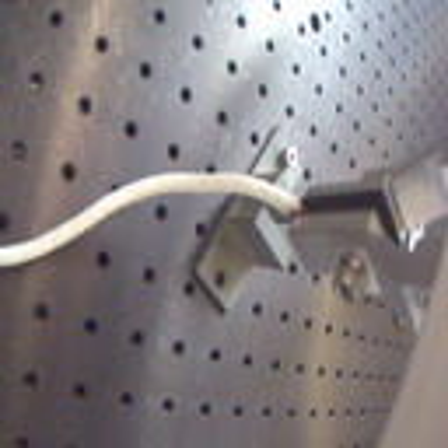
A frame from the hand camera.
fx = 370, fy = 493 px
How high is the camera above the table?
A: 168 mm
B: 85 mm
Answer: A
